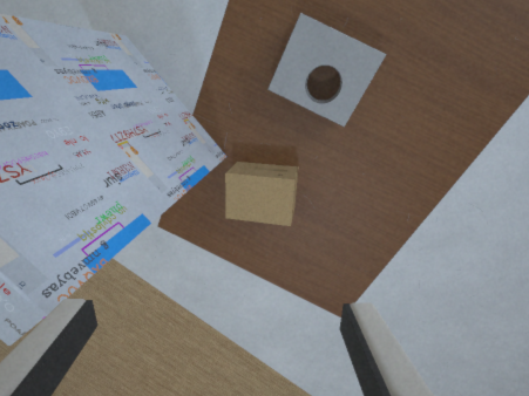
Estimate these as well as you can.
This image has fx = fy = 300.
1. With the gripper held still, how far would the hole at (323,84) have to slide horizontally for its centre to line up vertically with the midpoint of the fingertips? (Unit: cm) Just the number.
6.3
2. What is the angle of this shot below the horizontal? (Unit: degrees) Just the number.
65
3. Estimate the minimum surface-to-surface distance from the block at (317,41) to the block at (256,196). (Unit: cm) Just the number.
6.0
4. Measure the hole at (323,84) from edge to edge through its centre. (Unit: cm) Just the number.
3.0
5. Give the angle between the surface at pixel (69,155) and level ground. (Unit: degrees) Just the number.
90
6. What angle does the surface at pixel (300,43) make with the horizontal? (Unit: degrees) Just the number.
0
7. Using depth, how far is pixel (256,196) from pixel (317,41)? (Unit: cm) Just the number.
14.2
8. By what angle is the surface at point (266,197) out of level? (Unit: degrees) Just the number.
0
